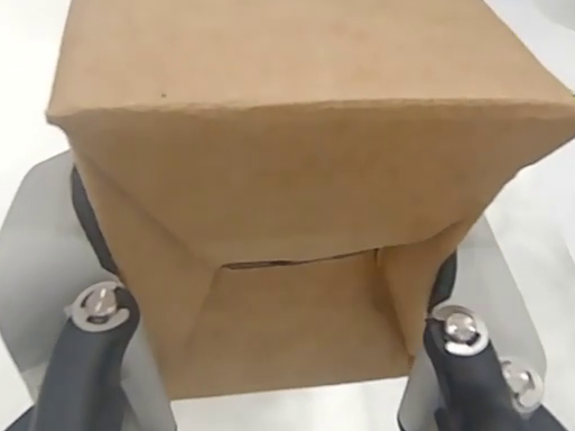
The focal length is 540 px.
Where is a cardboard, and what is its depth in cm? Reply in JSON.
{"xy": [287, 111], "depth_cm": 7.0}
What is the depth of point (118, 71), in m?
0.07
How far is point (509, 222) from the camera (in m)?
0.42
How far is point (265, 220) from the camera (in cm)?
8.7
